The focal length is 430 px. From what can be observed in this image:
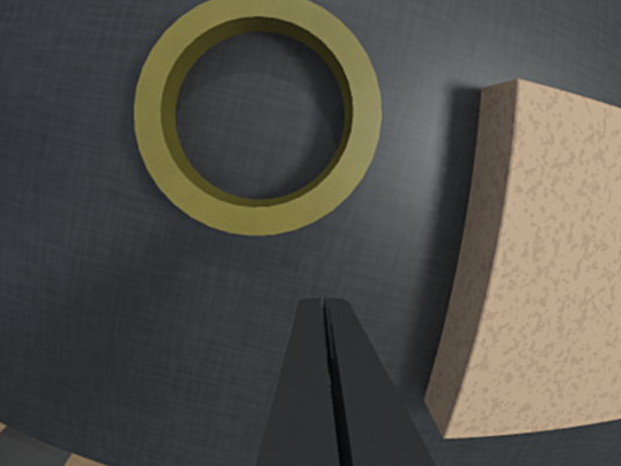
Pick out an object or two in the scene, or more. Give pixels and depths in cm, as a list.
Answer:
- box [560, 265]: 16.9 cm

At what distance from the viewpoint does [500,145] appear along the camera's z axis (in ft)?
0.549

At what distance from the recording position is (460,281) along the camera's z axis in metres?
0.196

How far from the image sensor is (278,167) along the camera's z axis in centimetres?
18.9

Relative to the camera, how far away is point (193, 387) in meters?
0.209

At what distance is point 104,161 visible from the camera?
0.183 m

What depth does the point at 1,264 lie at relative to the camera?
0.189 meters

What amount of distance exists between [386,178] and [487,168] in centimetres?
4.6

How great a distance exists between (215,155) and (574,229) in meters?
0.163

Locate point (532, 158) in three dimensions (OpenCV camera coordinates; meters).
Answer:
(0.091, -0.029, 0.158)

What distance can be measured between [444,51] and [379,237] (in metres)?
0.092

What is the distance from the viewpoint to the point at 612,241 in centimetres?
16.9

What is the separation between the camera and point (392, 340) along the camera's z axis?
20.9 centimetres

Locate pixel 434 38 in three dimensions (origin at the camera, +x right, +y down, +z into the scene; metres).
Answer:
(0.059, -0.089, 0.181)
